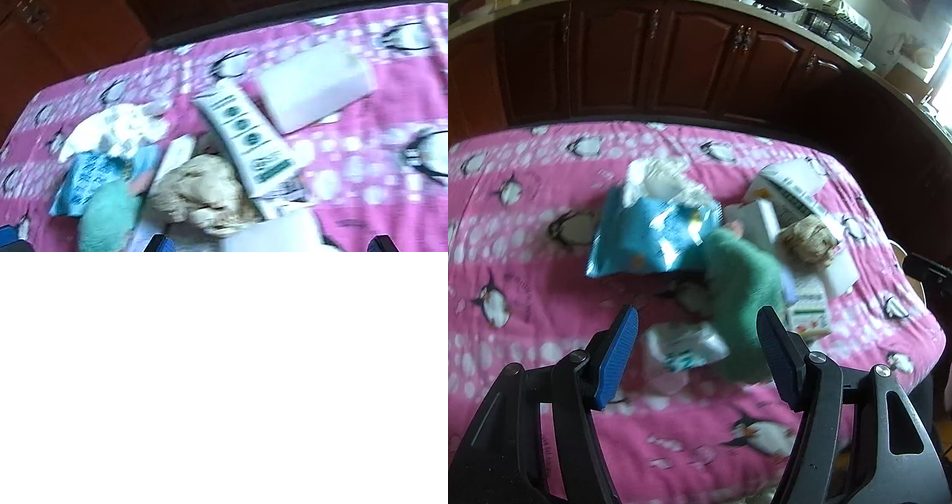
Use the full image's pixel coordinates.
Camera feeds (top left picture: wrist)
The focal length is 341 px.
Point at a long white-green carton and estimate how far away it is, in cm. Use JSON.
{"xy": [252, 138], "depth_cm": 22.7}
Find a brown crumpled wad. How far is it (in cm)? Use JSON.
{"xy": [202, 193], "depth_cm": 20.0}
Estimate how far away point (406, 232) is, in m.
0.201
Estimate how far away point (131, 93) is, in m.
0.422
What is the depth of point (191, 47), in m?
0.436
